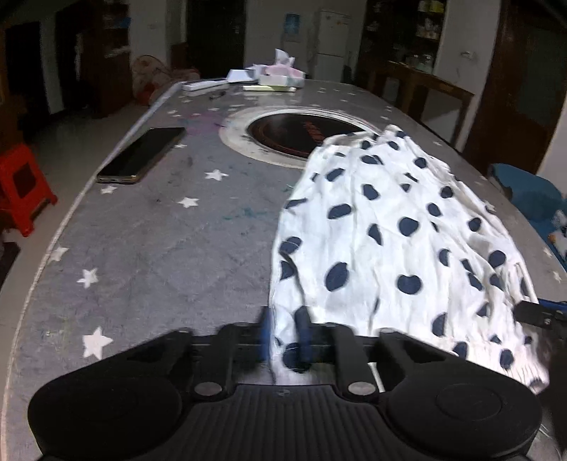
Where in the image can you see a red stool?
(21, 188)

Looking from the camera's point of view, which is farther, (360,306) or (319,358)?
(360,306)

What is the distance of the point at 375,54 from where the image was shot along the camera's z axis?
332.4cm

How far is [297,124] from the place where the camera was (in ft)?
1.501

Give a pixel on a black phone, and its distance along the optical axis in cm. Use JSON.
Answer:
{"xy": [142, 154], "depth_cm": 31.7}

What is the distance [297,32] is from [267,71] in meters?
4.290

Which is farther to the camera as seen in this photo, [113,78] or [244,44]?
[244,44]

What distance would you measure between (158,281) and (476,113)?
2741 millimetres

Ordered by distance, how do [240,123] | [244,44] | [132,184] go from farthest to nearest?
1. [244,44]
2. [240,123]
3. [132,184]

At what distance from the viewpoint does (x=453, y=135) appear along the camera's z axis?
2.107 meters

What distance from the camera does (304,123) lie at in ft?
1.523

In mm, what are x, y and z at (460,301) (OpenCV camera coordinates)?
(133, 39, 165)

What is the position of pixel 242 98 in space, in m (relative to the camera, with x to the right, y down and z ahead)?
(-0.105, -0.376, 0.572)

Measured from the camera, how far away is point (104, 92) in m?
2.371

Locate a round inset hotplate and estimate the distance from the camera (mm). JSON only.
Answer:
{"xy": [301, 131], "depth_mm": 431}

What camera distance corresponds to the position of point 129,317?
16.1 cm

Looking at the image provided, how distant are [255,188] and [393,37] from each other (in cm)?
440.3

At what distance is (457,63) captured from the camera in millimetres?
1742

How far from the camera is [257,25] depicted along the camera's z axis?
3286 millimetres

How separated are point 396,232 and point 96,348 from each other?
248 mm

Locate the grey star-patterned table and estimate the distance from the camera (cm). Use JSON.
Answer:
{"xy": [160, 248], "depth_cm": 21.0}
